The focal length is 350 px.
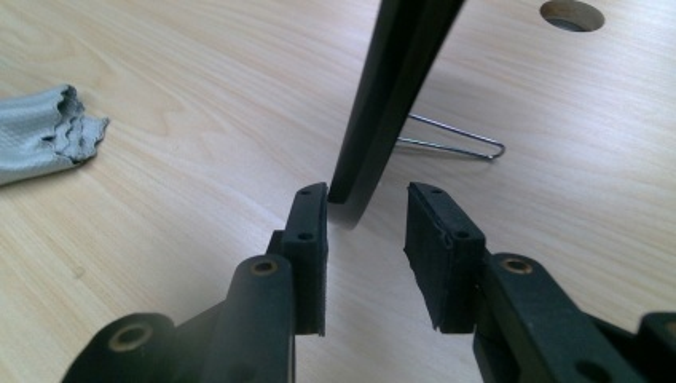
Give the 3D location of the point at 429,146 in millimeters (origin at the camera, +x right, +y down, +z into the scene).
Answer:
(56, -27, 210)

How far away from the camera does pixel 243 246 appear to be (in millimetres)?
177

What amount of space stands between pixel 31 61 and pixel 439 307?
1.137 ft

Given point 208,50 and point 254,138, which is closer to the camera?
point 254,138

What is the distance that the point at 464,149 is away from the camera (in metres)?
0.210

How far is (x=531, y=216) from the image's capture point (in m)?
0.184

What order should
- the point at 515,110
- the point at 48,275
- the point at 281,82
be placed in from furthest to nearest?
the point at 281,82, the point at 515,110, the point at 48,275

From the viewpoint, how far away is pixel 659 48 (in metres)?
0.257

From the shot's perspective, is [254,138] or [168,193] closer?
[168,193]

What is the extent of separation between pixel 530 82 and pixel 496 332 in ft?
0.745

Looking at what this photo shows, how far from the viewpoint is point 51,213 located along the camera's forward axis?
0.191 meters

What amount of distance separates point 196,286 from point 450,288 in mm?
131

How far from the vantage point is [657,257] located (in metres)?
0.169

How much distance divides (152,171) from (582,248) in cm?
23.9

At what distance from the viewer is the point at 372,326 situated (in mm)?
155

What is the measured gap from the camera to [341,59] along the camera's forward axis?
0.259 metres

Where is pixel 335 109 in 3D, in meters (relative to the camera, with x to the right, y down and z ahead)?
(-0.001, -0.054, 0.230)
